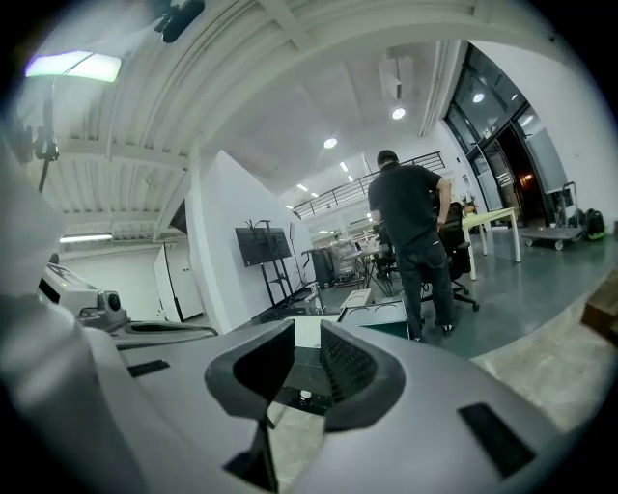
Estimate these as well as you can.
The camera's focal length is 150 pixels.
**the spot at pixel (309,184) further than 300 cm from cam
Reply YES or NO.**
YES.

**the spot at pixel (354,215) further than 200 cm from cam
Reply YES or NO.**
YES.

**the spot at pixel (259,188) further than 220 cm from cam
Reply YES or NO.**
YES.

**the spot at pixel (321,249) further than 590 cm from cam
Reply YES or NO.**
NO.

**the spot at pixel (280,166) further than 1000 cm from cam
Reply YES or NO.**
NO.

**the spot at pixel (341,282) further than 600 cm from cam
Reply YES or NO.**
NO.

